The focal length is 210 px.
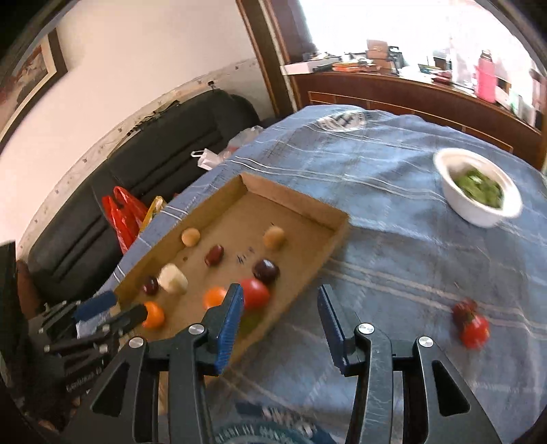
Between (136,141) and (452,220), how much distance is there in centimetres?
129.6

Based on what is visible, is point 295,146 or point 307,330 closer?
point 307,330

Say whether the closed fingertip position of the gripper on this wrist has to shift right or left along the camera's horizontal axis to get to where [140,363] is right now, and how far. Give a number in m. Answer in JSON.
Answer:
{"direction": "left", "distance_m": 0.051}

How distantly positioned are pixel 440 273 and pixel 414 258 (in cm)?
3.7

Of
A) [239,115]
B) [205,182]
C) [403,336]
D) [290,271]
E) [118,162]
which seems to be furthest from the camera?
[239,115]

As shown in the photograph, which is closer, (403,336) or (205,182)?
(403,336)

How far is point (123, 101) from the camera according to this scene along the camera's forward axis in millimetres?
809

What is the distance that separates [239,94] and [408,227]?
4.735 ft

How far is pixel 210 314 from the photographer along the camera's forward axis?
0.090 m

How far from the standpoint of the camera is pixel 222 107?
1.009 meters

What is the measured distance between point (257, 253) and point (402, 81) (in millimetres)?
741

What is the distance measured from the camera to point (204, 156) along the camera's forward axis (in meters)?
0.908

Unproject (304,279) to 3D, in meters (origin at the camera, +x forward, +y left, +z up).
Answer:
(0.185, -0.023, -0.039)

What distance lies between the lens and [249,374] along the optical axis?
0.169 meters

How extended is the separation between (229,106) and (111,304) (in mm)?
1191

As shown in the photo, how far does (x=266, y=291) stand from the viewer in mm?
202

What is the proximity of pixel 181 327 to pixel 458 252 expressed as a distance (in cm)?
34.2

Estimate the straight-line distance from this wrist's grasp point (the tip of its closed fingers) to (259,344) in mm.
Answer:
95

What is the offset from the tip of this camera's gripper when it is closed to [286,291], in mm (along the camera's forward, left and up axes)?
(89, -7, -23)

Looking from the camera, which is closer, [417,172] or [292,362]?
[292,362]

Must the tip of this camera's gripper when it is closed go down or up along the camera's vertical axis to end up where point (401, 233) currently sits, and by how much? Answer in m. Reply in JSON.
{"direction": "up", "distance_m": 0.039}

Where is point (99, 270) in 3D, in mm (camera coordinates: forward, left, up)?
(846, 996, -195)

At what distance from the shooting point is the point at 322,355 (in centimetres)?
16.7

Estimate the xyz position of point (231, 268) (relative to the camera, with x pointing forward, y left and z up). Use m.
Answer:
(0.255, 0.059, -0.041)

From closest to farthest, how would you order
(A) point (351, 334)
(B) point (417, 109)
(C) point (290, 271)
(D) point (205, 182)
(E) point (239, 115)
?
1. (A) point (351, 334)
2. (C) point (290, 271)
3. (D) point (205, 182)
4. (B) point (417, 109)
5. (E) point (239, 115)

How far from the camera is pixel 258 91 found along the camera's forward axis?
1250 mm

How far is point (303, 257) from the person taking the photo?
0.788ft
